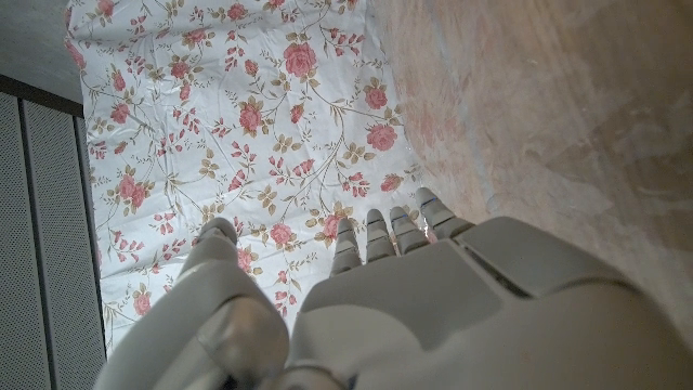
Measured point to point, the floral cloth @ (x=260, y=119) and point (x=82, y=35) are 682 mm apart.
The distance from the camera to the floral cloth @ (x=260, y=119) is 611 mm.
Of point (x=489, y=64) and point (x=107, y=281), the one with the larger depth is point (x=107, y=281).
